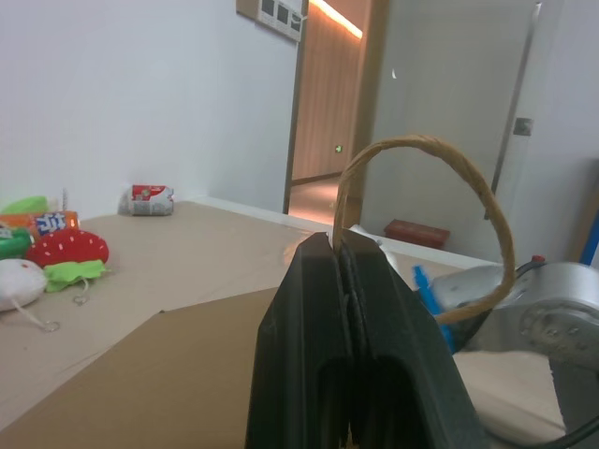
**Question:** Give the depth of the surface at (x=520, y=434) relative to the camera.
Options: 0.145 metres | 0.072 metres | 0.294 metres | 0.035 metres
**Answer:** 0.294 metres

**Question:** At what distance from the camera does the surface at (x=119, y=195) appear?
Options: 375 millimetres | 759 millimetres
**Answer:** 759 millimetres

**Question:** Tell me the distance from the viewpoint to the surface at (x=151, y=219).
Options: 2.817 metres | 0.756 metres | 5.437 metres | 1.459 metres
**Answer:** 0.756 metres

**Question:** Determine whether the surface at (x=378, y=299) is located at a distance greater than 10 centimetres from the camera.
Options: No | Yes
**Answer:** No

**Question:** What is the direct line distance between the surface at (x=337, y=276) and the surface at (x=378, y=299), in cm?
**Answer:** 1.1 centimetres.

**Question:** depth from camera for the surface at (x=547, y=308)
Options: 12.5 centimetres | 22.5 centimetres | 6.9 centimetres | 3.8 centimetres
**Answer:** 22.5 centimetres

